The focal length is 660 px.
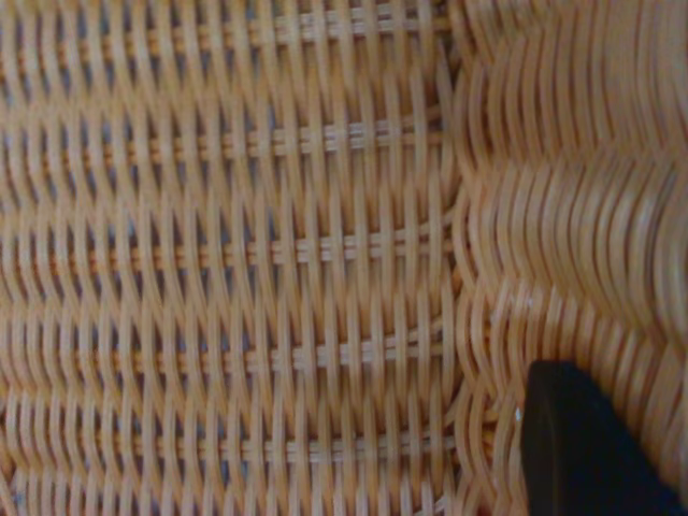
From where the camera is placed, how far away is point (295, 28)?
0.481 feet

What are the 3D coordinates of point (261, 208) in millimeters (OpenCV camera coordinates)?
(-21, -14, 157)

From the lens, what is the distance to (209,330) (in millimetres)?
167

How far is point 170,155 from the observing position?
15.8 centimetres

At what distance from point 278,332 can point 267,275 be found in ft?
0.048

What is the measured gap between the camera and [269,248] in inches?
6.26

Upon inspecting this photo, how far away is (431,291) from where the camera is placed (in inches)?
6.05

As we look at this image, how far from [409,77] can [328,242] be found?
0.136ft

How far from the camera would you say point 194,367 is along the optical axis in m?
0.170

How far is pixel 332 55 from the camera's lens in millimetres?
146

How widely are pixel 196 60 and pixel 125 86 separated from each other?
0.019 m

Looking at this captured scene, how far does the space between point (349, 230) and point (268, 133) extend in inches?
1.15

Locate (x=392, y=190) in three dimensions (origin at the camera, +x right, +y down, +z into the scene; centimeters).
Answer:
(1.0, -1.7, 15.1)

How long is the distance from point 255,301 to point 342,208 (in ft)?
0.107

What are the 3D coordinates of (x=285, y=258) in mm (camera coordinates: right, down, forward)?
(-16, -2, 158)

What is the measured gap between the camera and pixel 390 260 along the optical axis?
15.4 centimetres

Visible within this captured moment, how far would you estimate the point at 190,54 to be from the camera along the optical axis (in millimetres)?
152
